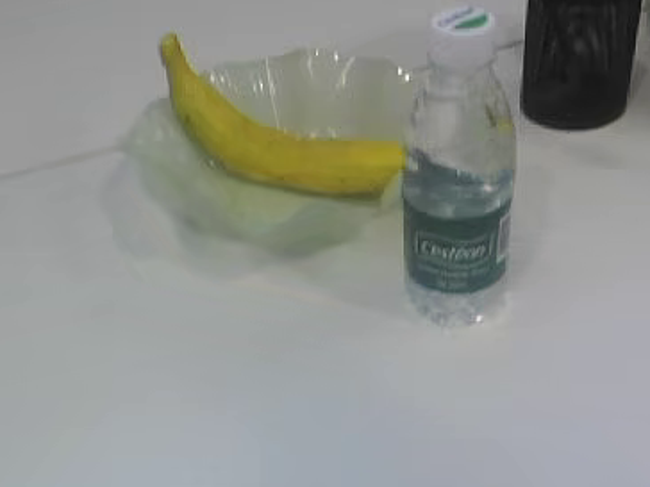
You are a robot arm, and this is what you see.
The banana at pixel <263, 154> and the bottle at pixel <461, 136> sit about 8.6 inches from each other.
The width of the bottle is 2.1 inches.
Along its longest axis, the bottle measures 6.9 inches.
